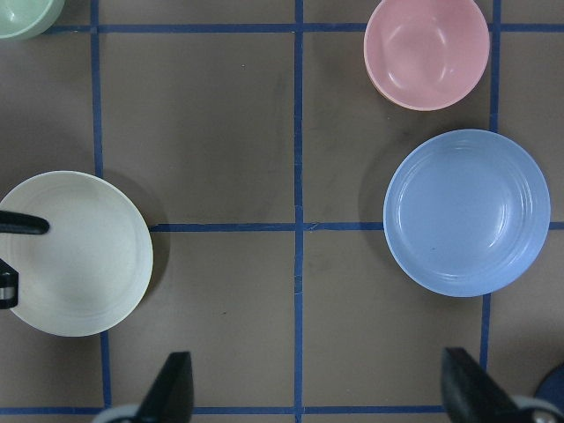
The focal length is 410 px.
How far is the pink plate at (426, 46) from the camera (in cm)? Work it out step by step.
True size ≈ 13.4 cm
Edge pixels: (364, 55), (488, 55)
Apparent size = 488 - 364 = 124 px
Depth = focal length × true size / apparent size = 410 × 13.4 / 124 = 44.3 cm
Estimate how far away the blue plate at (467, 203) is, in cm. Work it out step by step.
True size ≈ 20.2 cm
Edge pixels: (466, 129), (466, 296)
Apparent size = 296 - 129 = 167 px
Depth = focal length × true size / apparent size = 410 × 20.2 / 167 = 49.6 cm
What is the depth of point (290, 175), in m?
0.507
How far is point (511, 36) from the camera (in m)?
0.493
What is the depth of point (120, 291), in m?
0.509
